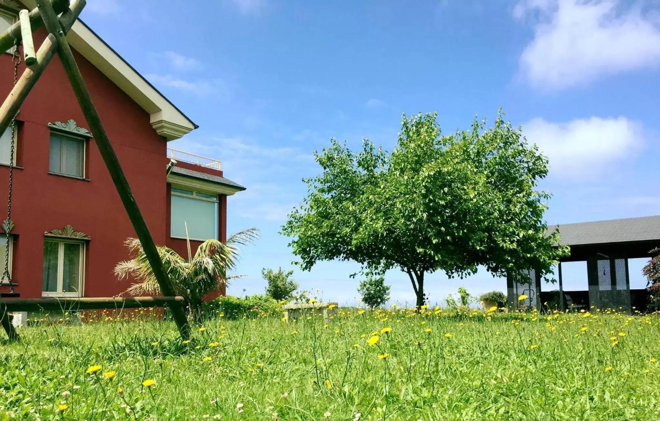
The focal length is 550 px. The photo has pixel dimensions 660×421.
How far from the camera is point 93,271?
50.2 feet

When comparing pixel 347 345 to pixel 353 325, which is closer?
pixel 347 345

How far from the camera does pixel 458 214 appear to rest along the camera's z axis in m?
16.3

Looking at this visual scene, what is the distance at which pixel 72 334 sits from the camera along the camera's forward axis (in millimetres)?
7934

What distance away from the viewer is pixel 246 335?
7.25 meters

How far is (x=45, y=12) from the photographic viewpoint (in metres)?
6.04

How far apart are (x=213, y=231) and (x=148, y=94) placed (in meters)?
5.76

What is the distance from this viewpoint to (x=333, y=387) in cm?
412

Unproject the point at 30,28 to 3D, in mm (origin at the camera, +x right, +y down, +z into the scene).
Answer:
(-3359, -2040, 6152)

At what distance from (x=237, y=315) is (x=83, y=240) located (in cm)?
486

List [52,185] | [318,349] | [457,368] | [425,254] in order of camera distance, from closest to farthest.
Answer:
1. [457,368]
2. [318,349]
3. [52,185]
4. [425,254]

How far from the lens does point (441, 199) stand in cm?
1560

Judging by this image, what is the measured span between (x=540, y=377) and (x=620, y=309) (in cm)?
2083

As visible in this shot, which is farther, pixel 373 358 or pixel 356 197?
pixel 356 197

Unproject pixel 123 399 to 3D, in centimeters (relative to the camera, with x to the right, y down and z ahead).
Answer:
(-134, 123, 356)

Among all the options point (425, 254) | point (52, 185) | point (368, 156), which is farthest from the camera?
point (368, 156)

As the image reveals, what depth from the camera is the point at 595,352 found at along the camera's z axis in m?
6.10

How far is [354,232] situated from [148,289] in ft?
21.9

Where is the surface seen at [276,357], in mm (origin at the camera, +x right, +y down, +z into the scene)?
(-544, 1511, 5621)

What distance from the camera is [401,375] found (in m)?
4.62

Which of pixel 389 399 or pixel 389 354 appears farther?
pixel 389 354

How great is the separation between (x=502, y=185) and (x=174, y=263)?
12.0 meters

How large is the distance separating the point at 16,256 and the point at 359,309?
920 cm
